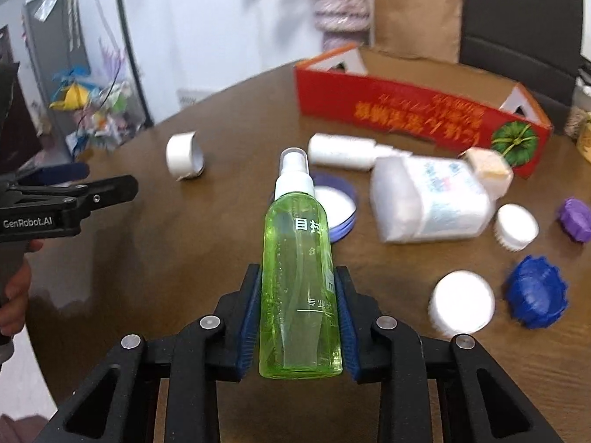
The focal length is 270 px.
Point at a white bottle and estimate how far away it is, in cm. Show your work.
Pixel: (341, 152)
Opposite edges: (351, 169), (354, 136)
Size in the image = √((354 - 351)² + (169 - 136)²) = 33 px
True size ≈ 3.1 cm
Depth = focal length × true size / size in the image = 270 × 3.1 / 33 = 25.4 cm
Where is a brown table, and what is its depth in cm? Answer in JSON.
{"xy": [197, 290], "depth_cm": 16.6}
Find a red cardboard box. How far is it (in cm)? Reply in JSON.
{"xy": [416, 111], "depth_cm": 26.9}
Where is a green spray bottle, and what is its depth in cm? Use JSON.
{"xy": [296, 255], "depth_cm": 10.5}
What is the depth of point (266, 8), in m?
0.658
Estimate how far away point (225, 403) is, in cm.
11.0
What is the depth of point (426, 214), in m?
0.154
